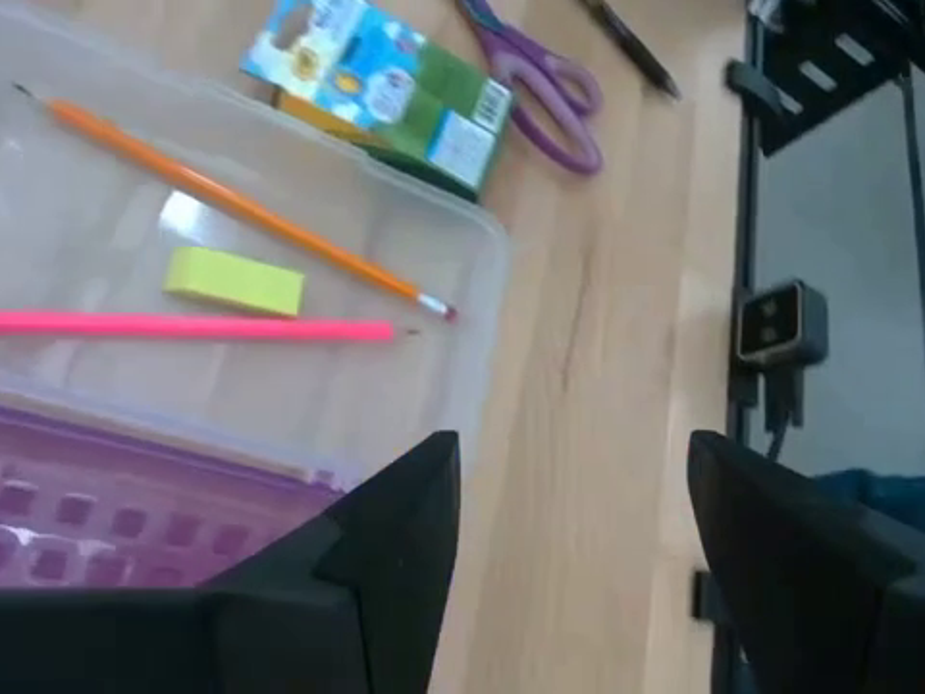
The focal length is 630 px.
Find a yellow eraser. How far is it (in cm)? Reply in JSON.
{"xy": [214, 276], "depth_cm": 24.4}
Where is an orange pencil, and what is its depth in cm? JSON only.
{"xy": [68, 114], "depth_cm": 23.8}
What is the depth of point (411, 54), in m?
0.299
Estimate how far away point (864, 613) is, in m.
0.061
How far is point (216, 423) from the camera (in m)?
0.236
